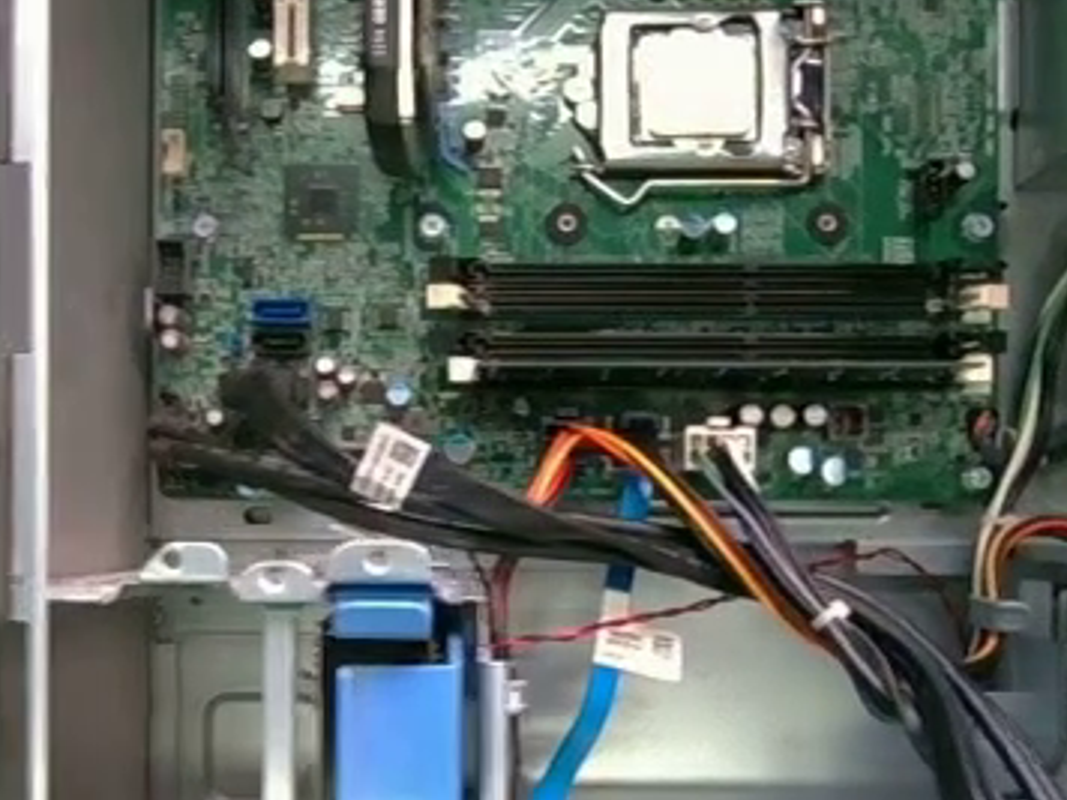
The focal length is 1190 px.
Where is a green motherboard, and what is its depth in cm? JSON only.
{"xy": [573, 112], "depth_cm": 34.2}
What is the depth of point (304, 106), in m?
0.345
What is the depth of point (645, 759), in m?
0.363
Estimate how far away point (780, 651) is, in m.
0.361
